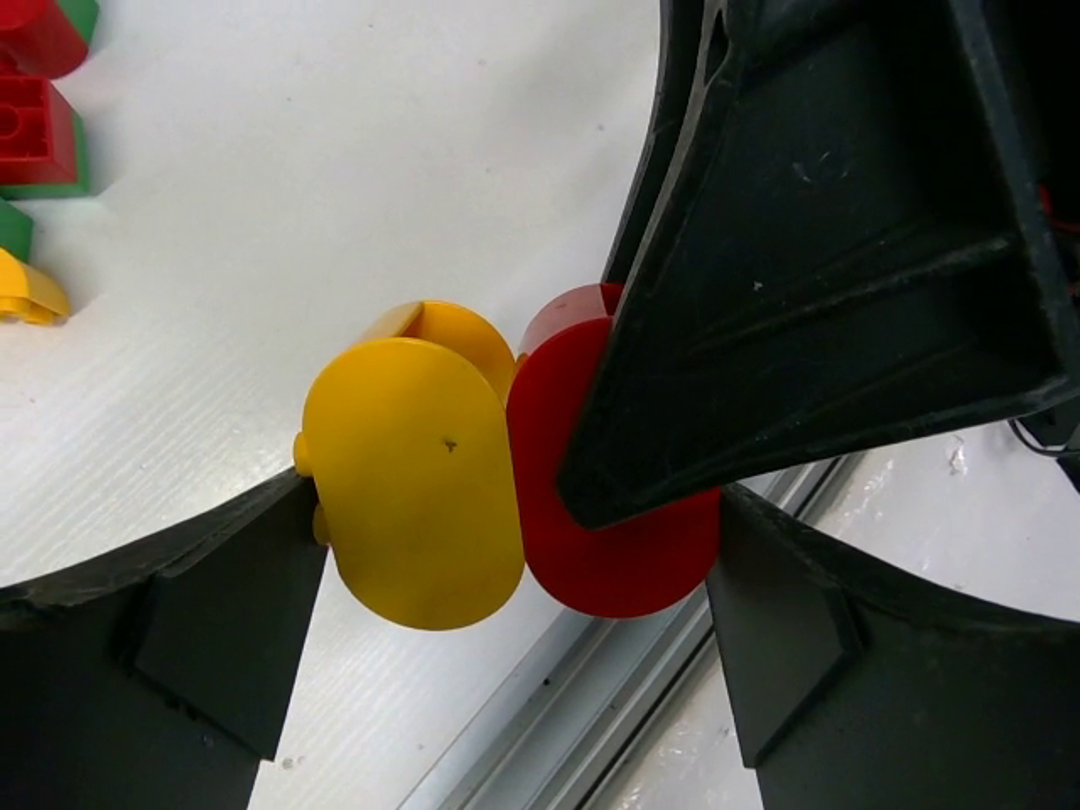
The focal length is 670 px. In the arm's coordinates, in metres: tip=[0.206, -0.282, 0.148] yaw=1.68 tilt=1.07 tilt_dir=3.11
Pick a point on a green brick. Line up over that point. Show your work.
Green brick: at (17, 226)
Where the gripper would land: (513, 485)
Error right in the picture: about -0.165 m
Error up in the picture: about 0.099 m
Picture right, in the arm's axes = (cos(yaw), sin(yaw)) = (cos(1.68), sin(1.68)) = (-0.109, 0.994)
Picture up, in the arm's axes = (-sin(yaw), cos(yaw)) = (-0.994, -0.109)
Move = error right * picture right + error up * picture up = -0.165 * (-0.109, 0.994) + 0.099 * (-0.994, -0.109) = (-0.080, -0.175) m
Goal = tip + move = (0.206, -0.282) + (-0.080, -0.175) = (0.126, -0.457) m
Distance to move = sqrt((-0.080)^2 + (-0.175)^2) = 0.192 m
Lined up already (within 0.02 m)? 0.192 >= 0.02, so no
